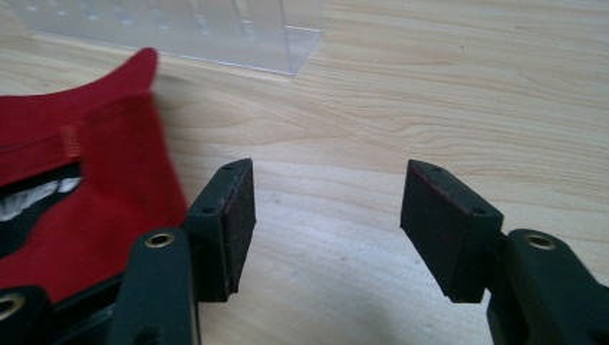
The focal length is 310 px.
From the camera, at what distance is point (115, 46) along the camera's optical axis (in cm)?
28.3

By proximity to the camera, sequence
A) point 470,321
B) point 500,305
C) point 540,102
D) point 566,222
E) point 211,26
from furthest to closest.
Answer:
point 211,26 → point 540,102 → point 566,222 → point 470,321 → point 500,305

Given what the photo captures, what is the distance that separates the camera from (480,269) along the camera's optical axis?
0.07m

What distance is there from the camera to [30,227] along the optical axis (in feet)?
0.55

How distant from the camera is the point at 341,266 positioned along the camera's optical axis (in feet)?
0.47

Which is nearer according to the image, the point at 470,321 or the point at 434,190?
the point at 434,190

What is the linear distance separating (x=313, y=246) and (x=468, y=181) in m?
0.09

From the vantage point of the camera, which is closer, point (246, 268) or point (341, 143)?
point (246, 268)

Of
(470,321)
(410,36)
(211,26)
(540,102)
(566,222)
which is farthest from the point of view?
(410,36)

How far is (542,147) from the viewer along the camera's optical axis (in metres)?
0.17

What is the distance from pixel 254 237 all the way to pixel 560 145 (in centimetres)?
17.7

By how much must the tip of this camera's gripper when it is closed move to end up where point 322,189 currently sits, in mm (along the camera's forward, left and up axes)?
(59, -1, -3)

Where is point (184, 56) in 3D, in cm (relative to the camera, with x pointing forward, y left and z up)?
(25.9, 10.0, 9.6)

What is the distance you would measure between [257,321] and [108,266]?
0.07m

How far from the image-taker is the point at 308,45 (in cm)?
25.3

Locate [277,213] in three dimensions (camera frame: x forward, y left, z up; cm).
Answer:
(16.4, 1.4, -2.2)

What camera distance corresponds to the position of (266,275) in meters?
0.14

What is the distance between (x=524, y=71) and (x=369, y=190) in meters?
0.15

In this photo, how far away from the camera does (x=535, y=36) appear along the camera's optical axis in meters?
0.24

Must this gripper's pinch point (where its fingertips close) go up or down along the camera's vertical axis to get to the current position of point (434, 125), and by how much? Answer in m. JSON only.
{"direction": "up", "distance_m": 0.035}

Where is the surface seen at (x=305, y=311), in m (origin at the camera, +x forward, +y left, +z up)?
(0.134, -0.001, -0.060)

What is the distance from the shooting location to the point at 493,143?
0.18m

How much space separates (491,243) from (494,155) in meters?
0.12

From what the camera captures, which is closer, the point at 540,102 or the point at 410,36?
the point at 540,102

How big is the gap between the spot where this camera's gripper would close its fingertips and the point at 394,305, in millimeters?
62

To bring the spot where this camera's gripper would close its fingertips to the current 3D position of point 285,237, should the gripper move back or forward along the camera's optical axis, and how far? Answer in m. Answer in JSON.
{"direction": "forward", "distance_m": 0.043}

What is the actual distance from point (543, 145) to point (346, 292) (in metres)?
0.14
